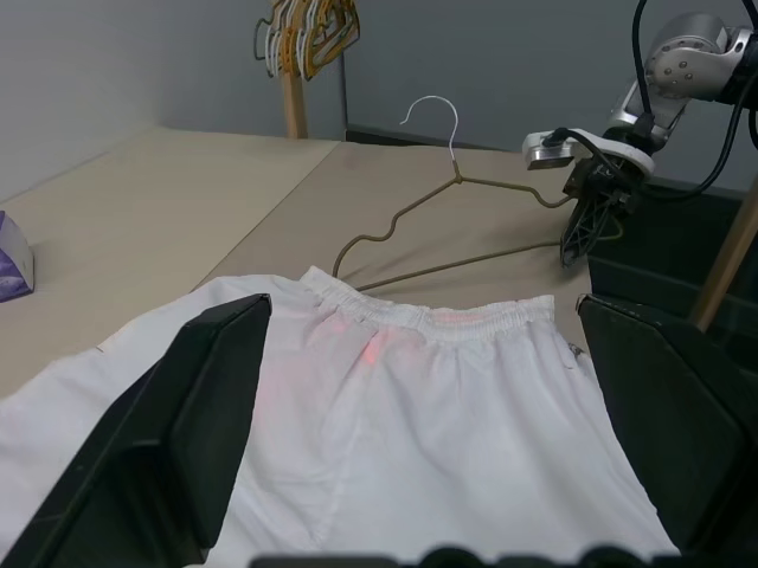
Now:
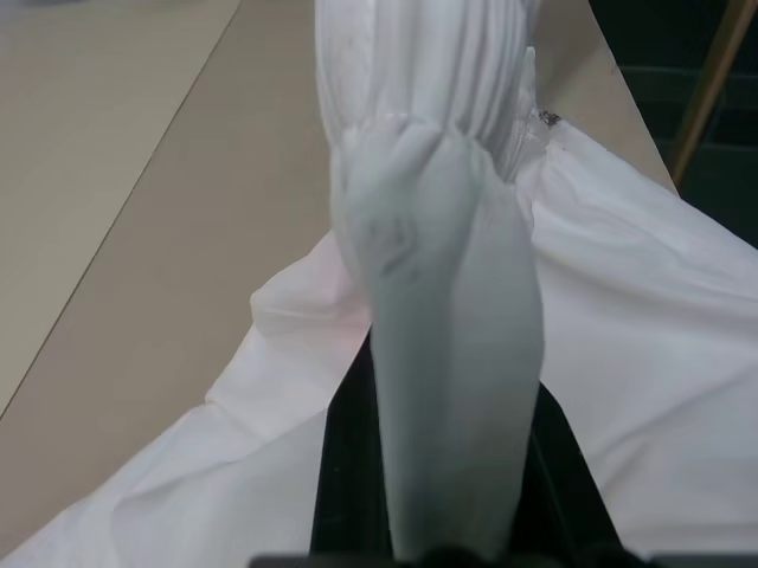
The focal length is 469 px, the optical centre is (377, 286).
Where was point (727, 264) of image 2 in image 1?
[613, 478]
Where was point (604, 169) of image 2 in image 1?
[544, 379]
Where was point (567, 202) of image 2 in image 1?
[511, 398]
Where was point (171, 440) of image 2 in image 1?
hidden
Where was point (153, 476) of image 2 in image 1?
hidden
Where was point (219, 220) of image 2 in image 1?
hidden
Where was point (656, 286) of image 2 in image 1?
[559, 483]
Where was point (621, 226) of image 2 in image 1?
[545, 427]
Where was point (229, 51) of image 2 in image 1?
[295, 204]
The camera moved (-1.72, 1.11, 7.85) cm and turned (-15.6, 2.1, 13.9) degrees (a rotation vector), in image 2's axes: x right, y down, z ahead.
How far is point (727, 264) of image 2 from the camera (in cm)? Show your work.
Same point in image 1: (613, 478)
Lens distortion: too large to triangulate
Depth ~ 20.2 cm
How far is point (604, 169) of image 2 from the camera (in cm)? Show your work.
Same point in image 1: (544, 379)
Lens distortion: small
Corrected for the turn = (544, 379) rotated by (15.6, -2.1, -13.9) degrees = (526, 211)
Disparity in x = 526 - 604 = -78 px
Pixels from centre = 526 - 377 = 149 px
Depth = (focal length * move right - pixels from centre * move ahead) / disparity = (469 * (-1.72) - 149 * 7.85) / (-78) = (-806.68 - 1169.65) / (-78) = -1976.33 / (-78) = 25.3 cm
